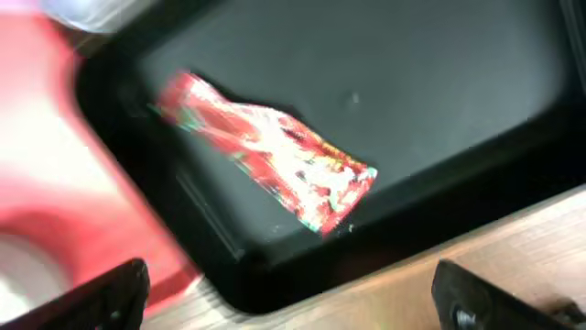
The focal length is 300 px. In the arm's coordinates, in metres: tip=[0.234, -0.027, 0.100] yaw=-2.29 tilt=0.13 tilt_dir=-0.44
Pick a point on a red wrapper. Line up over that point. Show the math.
Red wrapper: at (274, 157)
Going straight down, the gripper lands at: (296, 171)
Gap right in the image ≈ -0.014 m
Gap up in the image ≈ 0.009 m
Image right, in the arm's axes = (cos(yaw), sin(yaw)) = (cos(-2.29), sin(-2.29)) = (-0.659, -0.752)
Image up, in the arm's axes = (-sin(yaw), cos(yaw)) = (0.752, -0.659)
Move = gap right * image right + gap up * image up = -0.014 * (-0.659, -0.752) + 0.009 * (0.752, -0.659) = (0.016, 0.005) m
Target = tip + move = (0.234, -0.027) + (0.016, 0.005) = (0.250, -0.022) m
Distance to move = sqrt(0.016^2 + 0.005^2) = 0.017 m
Already lined up (within 0.02 m)? 0.017 < 0.02, so yes
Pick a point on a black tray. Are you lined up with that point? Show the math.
Black tray: at (430, 82)
Going straight down, the gripper lands at: (296, 171)
Gap right in the image ≈ 0.077 m
Gap up in the image ≈ 0.056 m
Image right, in the arm's axes = (cos(yaw), sin(yaw)) = (cos(-2.29), sin(-2.29)) = (-0.659, -0.752)
Image up, in the arm's axes = (-sin(yaw), cos(yaw)) = (0.752, -0.659)
Move = gap right * image right + gap up * image up = 0.077 * (-0.659, -0.752) + 0.056 * (0.752, -0.659) = (-0.009, -0.095) m
Target = tip + move = (0.234, -0.027) + (-0.009, -0.095) = (0.225, -0.122) m
Distance to move = sqrt((-0.009)^2 + (-0.095)^2) = 0.095 m
Lined up (within 0.02 m)? 0.095 >= 0.02, so no
